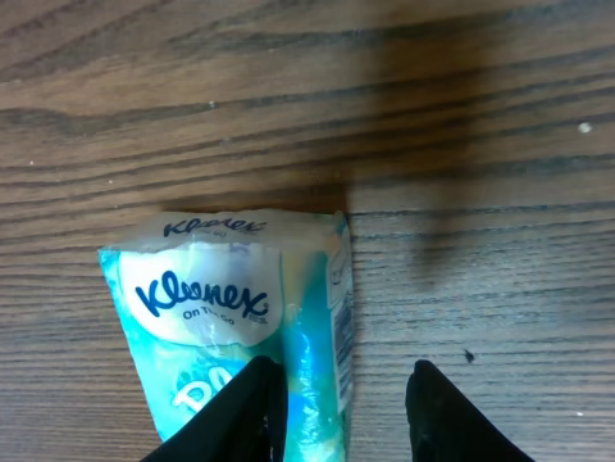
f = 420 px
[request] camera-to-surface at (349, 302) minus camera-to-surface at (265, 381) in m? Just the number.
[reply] 0.021
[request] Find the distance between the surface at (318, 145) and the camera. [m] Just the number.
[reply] 0.098
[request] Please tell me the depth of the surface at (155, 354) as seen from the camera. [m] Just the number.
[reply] 0.101
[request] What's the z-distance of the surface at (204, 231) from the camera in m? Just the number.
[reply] 0.096
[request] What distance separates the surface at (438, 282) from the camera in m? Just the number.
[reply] 0.106
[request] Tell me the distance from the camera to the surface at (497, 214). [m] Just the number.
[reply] 0.094
